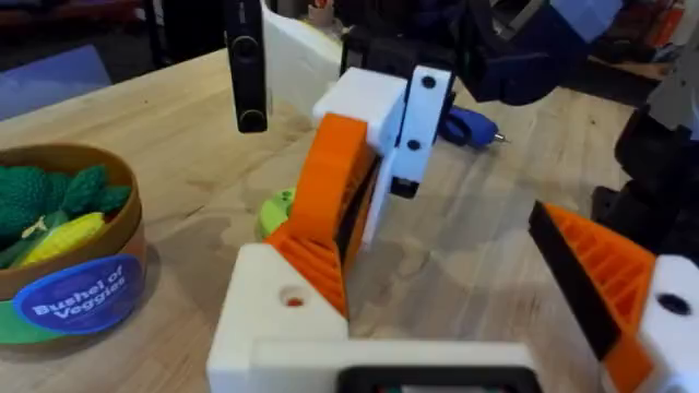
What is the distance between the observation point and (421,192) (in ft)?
1.610

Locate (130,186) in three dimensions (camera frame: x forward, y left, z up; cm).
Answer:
(29.2, 15.8, 1.1)

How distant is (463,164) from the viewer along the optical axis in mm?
555

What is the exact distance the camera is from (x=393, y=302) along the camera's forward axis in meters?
0.353

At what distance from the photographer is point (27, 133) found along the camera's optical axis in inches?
19.49

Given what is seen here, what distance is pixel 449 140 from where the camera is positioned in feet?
1.974

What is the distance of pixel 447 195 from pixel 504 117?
292 mm

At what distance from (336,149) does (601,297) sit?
0.101 m

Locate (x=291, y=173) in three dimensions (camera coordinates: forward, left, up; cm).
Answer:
(49.1, 6.8, 3.4)

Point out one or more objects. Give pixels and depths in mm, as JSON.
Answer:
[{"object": "blue screwdriver", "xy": [470, 124], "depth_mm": 575}]

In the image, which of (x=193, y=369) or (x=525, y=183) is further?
(x=525, y=183)

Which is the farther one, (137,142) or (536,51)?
(137,142)

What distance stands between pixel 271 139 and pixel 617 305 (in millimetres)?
482

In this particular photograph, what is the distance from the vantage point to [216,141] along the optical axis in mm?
530

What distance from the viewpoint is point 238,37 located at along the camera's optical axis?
29.4 centimetres

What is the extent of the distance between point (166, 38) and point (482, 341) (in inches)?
113.76

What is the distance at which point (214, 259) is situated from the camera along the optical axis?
369mm

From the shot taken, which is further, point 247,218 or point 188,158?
point 188,158
